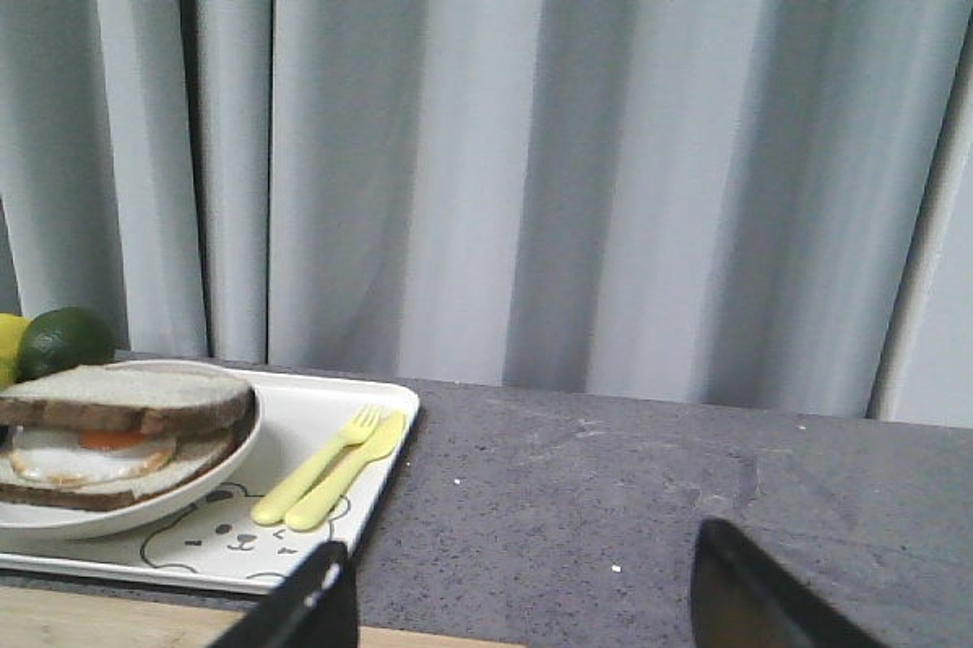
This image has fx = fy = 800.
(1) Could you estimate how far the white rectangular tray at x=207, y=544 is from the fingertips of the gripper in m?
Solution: From the end effector fingertips to the white rectangular tray at x=207, y=544 it is 0.421 meters.
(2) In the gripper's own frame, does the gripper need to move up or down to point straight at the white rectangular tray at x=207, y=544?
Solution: For pointing at the white rectangular tray at x=207, y=544, the required vertical shift in the gripper's frame is down.
